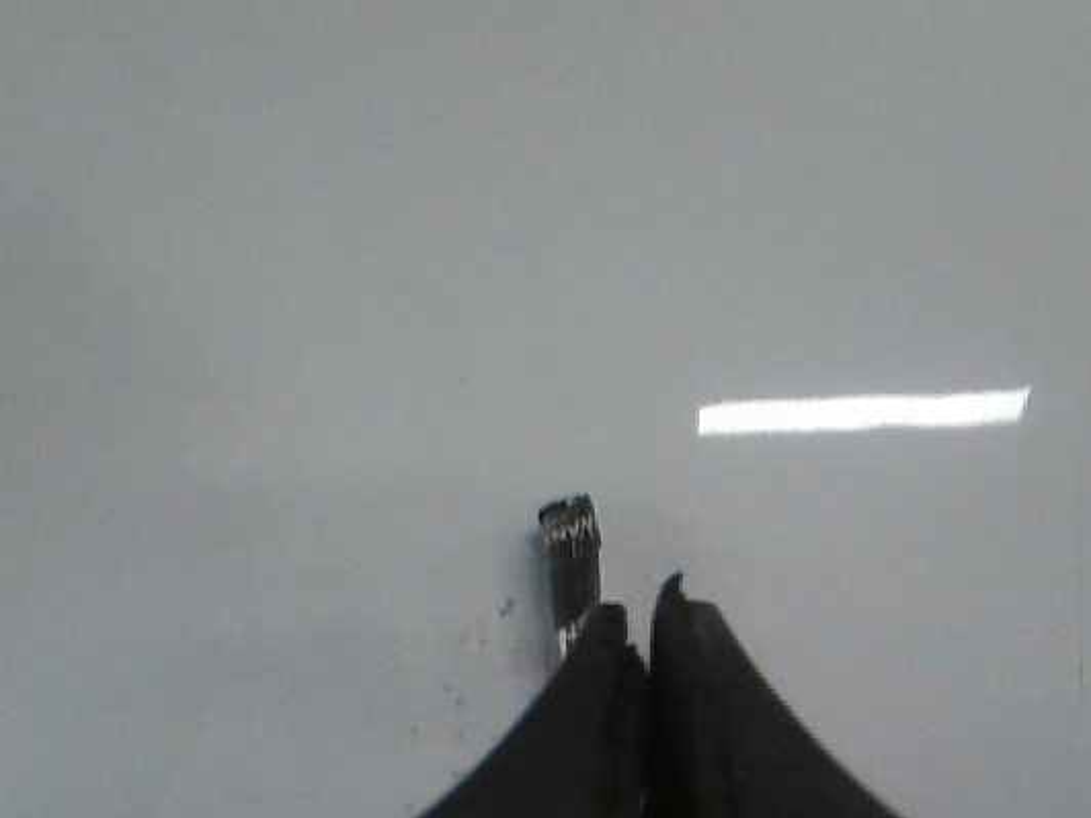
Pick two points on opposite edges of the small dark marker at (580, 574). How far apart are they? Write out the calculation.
Actual size: about 1.8 cm
Opposite edges: (548, 580), (599, 572)
Size in the image = sqrt((599 - 548)^2 + (580 - 572)^2) = 52 px
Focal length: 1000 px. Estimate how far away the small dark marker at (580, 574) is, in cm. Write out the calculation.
Distance from the camera = focal length * actual size / size in the image = 1000 * 1.8 / 52 = 34.6 cm
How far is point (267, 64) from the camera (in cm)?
38.9
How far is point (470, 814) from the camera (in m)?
0.074
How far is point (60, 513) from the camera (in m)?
0.387
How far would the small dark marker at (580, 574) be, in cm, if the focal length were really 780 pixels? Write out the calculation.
Distance from the camera = focal length * actual size / size in the image = 780 * 1.8 / 52 = 27.0 cm
